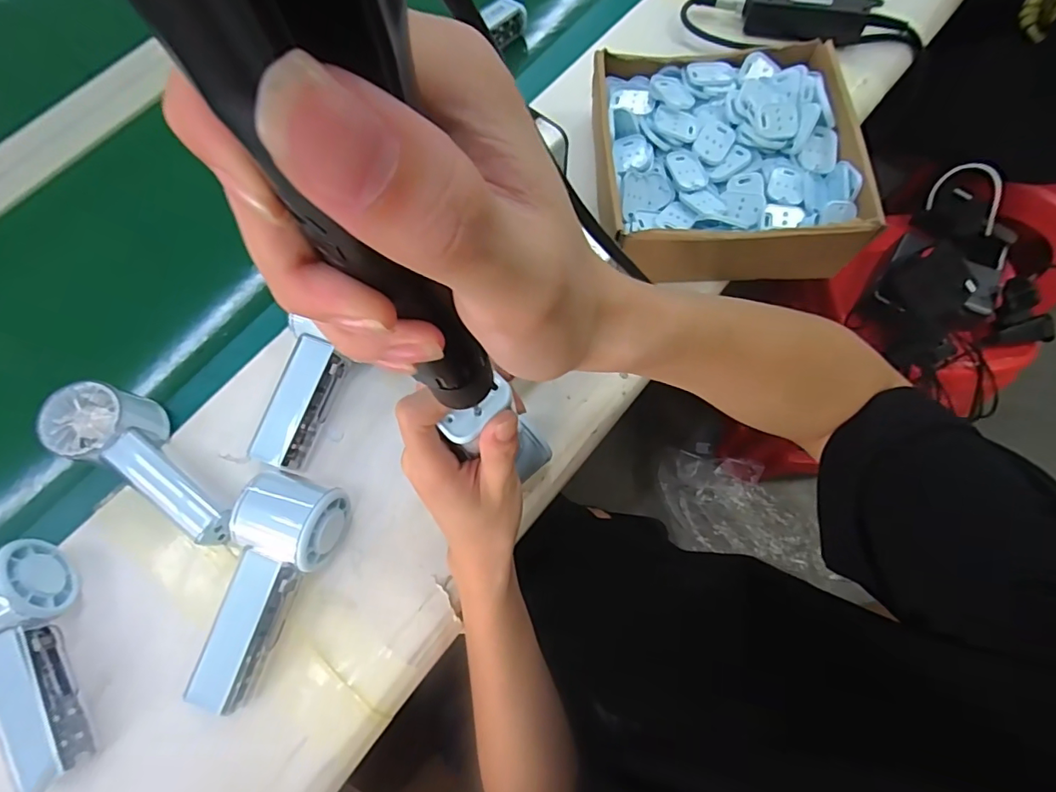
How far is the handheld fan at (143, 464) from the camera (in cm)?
38.1
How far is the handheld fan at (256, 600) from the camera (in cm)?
34.4
